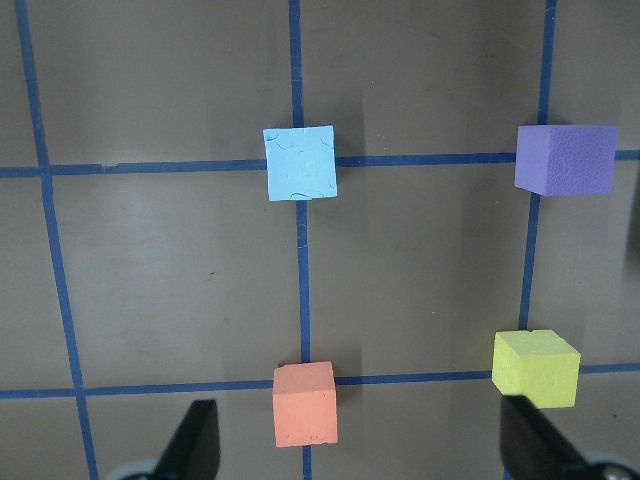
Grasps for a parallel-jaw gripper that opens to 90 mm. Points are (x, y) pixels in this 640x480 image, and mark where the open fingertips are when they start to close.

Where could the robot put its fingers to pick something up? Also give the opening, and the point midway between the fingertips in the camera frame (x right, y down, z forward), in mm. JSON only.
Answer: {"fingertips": [[265, 404], [344, 398]], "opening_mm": 82, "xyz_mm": [-18, 167, 481]}

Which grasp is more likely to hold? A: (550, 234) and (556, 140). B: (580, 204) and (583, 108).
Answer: B

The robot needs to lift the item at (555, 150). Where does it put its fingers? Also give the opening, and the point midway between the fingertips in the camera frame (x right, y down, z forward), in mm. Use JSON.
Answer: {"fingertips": [[558, 201], [567, 113]], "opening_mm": 80, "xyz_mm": [223, -76, 430]}

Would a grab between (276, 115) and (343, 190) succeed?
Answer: Yes

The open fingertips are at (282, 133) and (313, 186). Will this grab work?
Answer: No

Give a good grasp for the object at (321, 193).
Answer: [[257, 164], [344, 158]]

